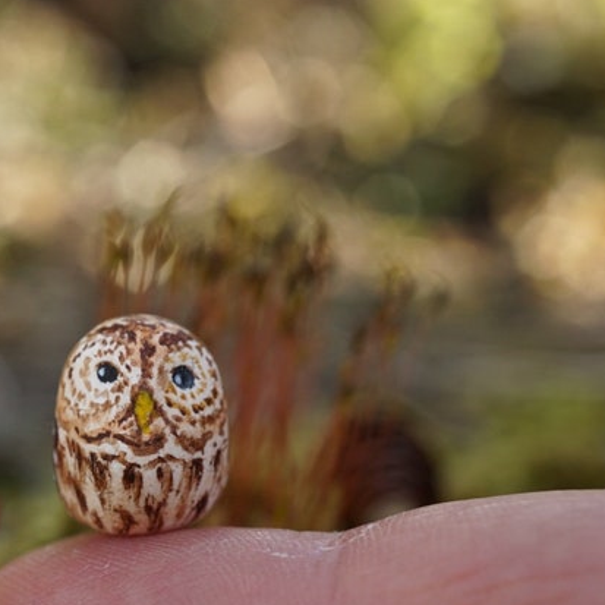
the miniature owl figurine seen at (139, 427) → the spot at pixel (150, 599) length ... 1.1 cm
the miniature owl figurine depth (from camera) ... 10.8 cm
the spot at pixel (459, 601) depth from viewpoint ... 10.1 cm
the spot at pixel (199, 595) distance from lens ... 10.6 cm
the spot at pixel (150, 599) depth value ... 10.6 cm
